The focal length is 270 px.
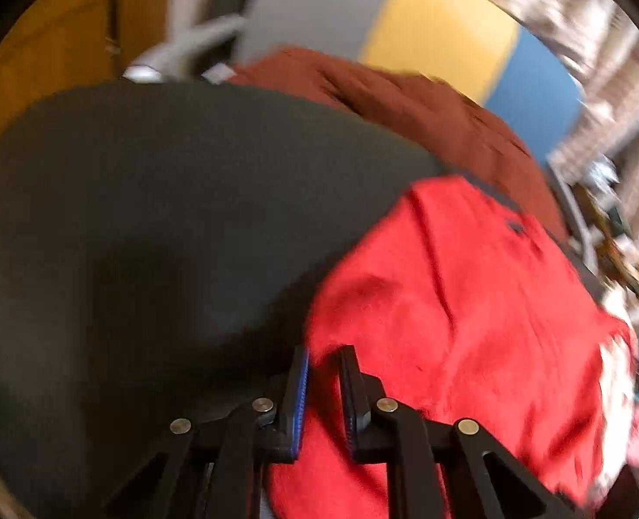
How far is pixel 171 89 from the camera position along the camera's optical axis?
0.891 feet

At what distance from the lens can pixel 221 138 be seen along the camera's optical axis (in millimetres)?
239

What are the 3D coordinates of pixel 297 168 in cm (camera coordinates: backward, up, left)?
(-24.0, 8.5, 2.0)

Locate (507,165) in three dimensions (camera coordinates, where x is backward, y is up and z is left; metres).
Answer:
(-0.416, 0.198, -0.375)

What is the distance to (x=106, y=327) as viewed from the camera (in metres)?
0.134

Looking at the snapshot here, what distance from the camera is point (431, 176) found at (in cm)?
29.2

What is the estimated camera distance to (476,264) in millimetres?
212

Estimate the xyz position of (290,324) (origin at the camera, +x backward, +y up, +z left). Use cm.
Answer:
(-16.9, -4.2, 1.9)

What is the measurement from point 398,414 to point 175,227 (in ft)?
0.624

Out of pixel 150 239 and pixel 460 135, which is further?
pixel 460 135

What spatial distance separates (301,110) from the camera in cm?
29.0

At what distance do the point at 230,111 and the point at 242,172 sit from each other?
0.110 metres

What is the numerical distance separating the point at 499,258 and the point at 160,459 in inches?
11.89

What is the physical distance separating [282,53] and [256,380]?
1.979 ft

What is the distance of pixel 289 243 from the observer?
0.199 metres

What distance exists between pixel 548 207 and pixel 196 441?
2.164ft

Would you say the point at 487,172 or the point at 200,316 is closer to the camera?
the point at 200,316

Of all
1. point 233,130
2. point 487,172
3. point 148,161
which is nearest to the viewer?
point 148,161

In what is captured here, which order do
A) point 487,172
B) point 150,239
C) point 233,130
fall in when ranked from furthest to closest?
point 487,172, point 233,130, point 150,239

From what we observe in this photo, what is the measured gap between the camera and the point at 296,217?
0.212 metres

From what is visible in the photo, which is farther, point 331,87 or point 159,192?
point 331,87

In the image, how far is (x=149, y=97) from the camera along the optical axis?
10.13 inches
